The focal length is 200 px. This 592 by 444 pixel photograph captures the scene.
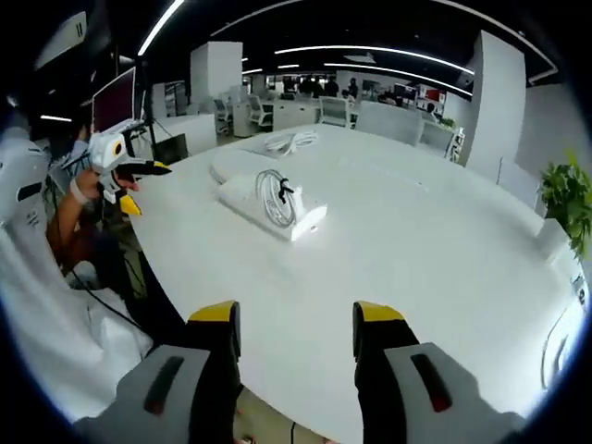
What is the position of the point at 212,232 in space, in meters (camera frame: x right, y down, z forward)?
(-0.137, 0.019, 0.299)

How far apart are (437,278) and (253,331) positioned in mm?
258

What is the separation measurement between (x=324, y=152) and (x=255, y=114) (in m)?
3.20

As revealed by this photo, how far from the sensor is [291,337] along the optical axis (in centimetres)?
17.5

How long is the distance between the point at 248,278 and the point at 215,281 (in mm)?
43

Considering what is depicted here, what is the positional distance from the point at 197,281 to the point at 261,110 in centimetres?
348.9

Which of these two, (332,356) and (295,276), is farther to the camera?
(295,276)

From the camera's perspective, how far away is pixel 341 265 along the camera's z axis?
0.25 meters

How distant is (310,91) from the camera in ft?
13.67

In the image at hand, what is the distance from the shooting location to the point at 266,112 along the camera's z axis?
9.993 feet

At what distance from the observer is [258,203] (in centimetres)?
33.0

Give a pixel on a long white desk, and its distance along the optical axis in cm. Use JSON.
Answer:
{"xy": [444, 240], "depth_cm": 28.8}

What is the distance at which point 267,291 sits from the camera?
0.22m

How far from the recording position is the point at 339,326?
18.4 centimetres

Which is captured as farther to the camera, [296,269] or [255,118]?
[255,118]

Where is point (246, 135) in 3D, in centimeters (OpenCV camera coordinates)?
(-98.7, -169.2, 353.1)

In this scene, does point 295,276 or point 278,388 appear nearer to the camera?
point 278,388

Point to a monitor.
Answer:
[116, 97]

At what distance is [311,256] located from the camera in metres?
0.27
